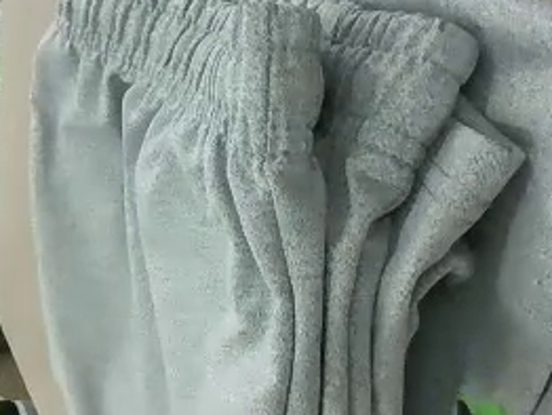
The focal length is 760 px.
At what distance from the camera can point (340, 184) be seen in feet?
0.58

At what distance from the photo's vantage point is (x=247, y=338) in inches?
7.18

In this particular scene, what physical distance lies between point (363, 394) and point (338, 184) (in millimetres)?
49

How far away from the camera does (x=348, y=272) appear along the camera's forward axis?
171 mm

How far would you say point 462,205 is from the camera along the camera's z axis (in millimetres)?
169

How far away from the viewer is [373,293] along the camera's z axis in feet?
0.57

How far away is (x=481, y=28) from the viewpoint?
189 mm

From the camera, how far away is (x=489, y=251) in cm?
18.5

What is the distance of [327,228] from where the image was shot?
17.7 cm

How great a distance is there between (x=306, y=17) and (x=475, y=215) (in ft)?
0.20

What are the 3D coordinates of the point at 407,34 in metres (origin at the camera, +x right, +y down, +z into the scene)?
(0.032, -0.042, 0.182)

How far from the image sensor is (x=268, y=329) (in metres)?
0.17

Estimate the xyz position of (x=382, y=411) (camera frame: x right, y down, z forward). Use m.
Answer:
(0.026, 0.048, 0.176)

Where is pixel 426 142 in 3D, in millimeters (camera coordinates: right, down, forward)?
(35, -15, 176)

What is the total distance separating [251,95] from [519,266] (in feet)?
0.25
